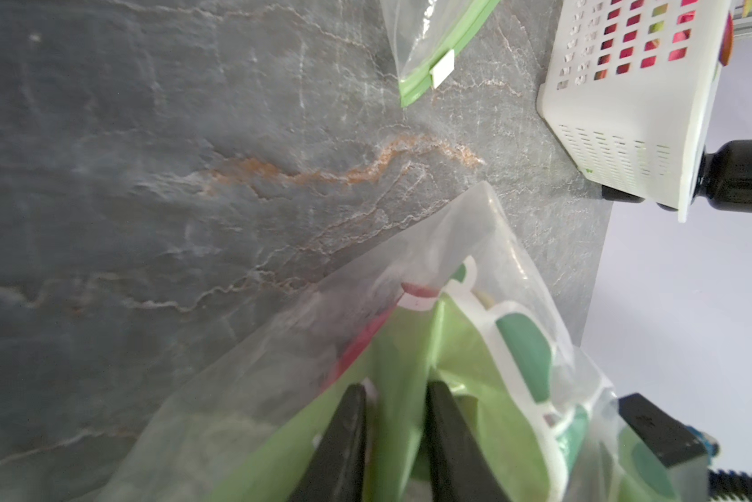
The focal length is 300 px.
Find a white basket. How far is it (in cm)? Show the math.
Pixel: (626, 96)
Edges: (551, 58), (714, 92)
Size in pixels = √((714 − 551)² + (92 − 58)²) = 167 px
Physical size ≈ 11.4 cm
Depth = focal length × physical size ÷ size in pixels = 300 × 11.4 ÷ 167 = 20.5 cm
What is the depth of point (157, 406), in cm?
9.9
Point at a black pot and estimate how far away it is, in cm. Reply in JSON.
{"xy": [740, 177], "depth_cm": 38.6}
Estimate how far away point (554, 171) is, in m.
0.323
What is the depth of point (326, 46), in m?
0.120
